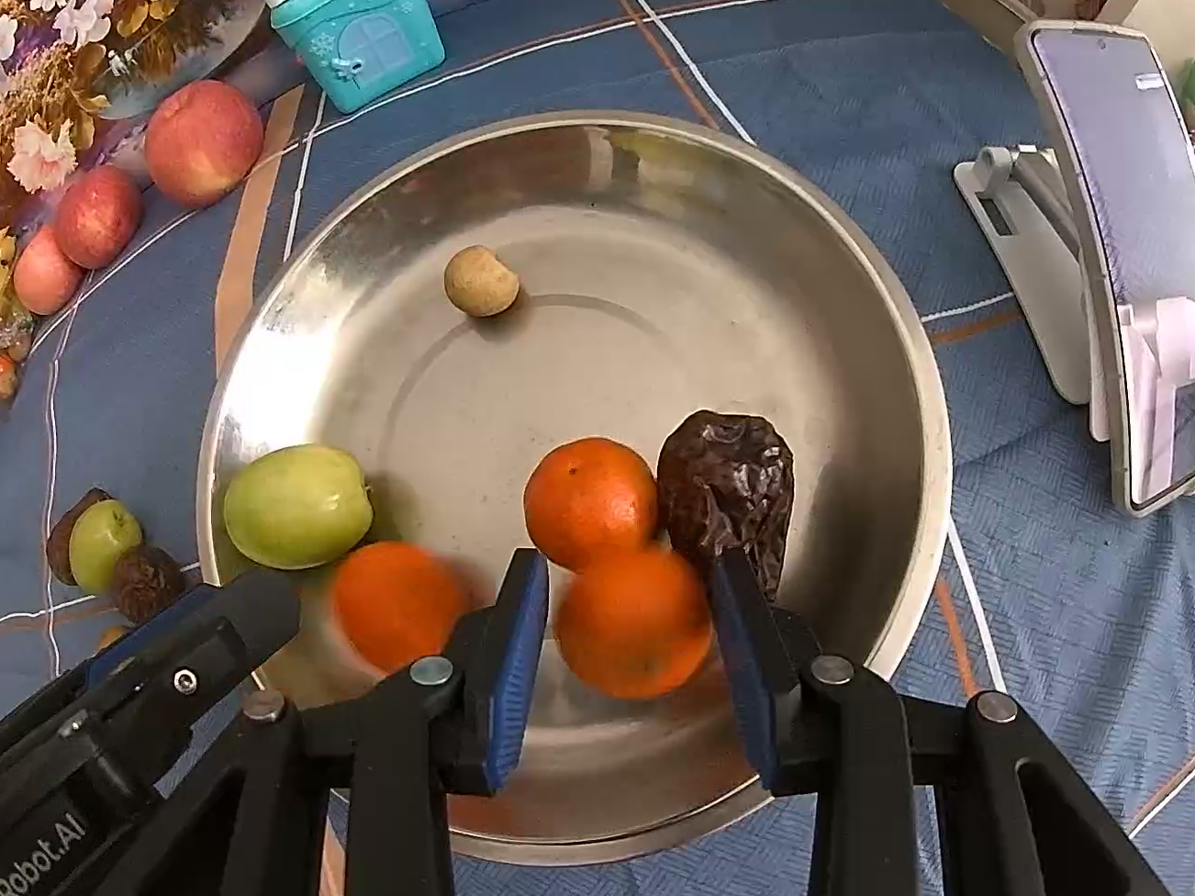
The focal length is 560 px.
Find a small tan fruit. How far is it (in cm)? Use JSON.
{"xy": [482, 285], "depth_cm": 17.3}
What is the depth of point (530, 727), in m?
0.140
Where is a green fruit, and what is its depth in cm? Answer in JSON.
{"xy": [298, 504], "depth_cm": 14.0}
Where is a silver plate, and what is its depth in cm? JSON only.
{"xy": [686, 276], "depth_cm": 18.0}
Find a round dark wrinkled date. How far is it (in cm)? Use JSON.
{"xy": [721, 467], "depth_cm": 12.9}
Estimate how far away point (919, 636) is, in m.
0.134
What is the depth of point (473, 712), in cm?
7.1
